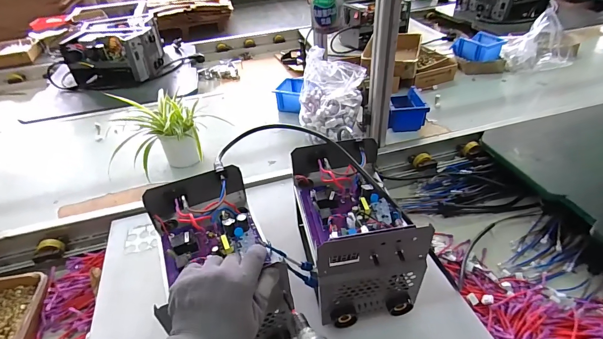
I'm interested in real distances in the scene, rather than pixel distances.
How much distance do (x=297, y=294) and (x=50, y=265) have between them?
559 millimetres

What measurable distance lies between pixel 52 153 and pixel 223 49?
89.2 centimetres

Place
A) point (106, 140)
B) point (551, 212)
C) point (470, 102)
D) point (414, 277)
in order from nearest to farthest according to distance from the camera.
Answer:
point (414, 277), point (551, 212), point (106, 140), point (470, 102)

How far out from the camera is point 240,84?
141.6 cm

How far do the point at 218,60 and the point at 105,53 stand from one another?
0.516 m

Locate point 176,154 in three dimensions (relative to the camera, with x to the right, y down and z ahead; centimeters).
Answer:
(-30.5, -3.6, 80.8)

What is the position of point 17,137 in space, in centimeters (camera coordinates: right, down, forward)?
(-94.3, -10.5, 110.4)

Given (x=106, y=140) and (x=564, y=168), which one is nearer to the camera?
(x=564, y=168)

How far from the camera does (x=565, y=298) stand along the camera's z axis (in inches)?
23.10

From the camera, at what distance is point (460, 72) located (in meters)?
1.145

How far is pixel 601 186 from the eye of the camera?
666mm

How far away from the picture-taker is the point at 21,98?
153.1 centimetres

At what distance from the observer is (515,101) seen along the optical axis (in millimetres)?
1119

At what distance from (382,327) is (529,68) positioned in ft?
3.381

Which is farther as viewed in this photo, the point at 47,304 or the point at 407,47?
the point at 407,47

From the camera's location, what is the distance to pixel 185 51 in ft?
5.051

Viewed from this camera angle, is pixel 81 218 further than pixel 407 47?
No

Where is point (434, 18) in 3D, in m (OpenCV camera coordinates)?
(0.706, -0.801, 1.767)

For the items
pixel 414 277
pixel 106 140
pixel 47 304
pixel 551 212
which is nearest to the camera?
pixel 414 277

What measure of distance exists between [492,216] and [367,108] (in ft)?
1.253

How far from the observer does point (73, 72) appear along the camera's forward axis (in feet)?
4.060

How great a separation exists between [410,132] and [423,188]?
0.515 ft

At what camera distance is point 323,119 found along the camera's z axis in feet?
2.601
